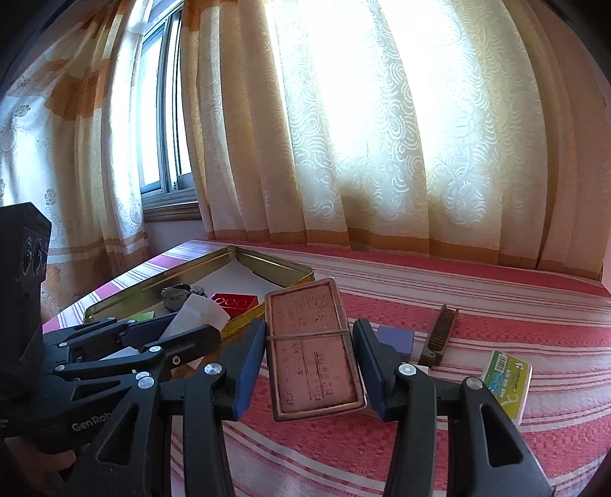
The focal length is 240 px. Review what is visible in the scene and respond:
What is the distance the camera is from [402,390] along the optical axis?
0.070 meters

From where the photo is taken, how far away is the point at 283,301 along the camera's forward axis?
0.128 m

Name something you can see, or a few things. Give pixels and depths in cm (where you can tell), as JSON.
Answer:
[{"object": "green-and-white packet", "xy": [508, 382]}, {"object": "copper-coloured flat case", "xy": [311, 344], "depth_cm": 10.8}, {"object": "brown comb", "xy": [438, 332], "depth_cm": 21.4}, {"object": "purple block", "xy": [397, 338], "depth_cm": 21.1}, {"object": "red-striped cloth", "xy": [458, 313]}]

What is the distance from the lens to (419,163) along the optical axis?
0.344 metres

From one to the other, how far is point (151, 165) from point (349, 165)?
39.39 inches

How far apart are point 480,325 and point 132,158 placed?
3.798ft

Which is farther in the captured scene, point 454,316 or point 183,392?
point 454,316

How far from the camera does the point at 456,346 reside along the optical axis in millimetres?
207

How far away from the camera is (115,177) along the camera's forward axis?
63.1 cm

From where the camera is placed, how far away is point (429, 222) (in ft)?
1.311

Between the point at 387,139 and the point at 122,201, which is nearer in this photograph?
the point at 387,139

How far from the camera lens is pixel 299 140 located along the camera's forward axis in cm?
39.8

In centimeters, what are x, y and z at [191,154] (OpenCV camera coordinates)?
(-32.1, -29.8, 53.6)

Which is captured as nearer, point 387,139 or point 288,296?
point 288,296

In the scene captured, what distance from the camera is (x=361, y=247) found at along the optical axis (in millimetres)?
482

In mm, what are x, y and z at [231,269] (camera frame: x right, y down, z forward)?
(-133, 10, 391)

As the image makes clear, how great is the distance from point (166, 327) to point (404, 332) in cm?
21.6
